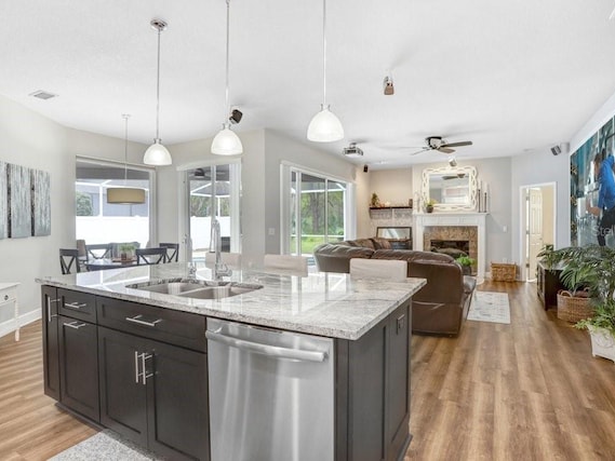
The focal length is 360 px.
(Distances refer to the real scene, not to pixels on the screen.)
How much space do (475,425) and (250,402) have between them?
5.17 feet

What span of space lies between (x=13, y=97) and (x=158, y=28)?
2729 mm

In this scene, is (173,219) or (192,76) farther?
(173,219)

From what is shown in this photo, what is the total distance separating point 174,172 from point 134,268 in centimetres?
390

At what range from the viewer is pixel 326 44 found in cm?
295

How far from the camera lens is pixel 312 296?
189cm

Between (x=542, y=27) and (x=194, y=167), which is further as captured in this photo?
(x=194, y=167)

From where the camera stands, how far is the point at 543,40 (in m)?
2.92

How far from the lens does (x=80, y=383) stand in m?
2.29

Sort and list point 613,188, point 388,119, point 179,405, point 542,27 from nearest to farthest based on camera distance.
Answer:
point 179,405
point 542,27
point 613,188
point 388,119

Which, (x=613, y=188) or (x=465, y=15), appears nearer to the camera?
(x=465, y=15)

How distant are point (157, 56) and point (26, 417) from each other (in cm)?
293

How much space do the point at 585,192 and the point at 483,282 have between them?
3081mm

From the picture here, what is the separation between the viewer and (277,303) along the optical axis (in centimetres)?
172

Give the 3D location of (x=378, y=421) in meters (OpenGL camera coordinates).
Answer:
(0.33, -0.88, -1.66)

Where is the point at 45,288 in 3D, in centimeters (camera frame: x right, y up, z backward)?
(-179, -40, -250)

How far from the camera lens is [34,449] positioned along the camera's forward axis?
2.11 meters

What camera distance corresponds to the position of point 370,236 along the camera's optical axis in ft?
31.8

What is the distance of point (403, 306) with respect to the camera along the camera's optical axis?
78.2 inches

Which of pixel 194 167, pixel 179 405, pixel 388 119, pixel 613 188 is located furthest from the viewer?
pixel 194 167

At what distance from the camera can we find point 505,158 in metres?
8.06

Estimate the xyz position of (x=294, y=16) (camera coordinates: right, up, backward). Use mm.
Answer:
(-91, 1518, -2575)

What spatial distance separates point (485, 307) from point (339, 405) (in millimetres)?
4850
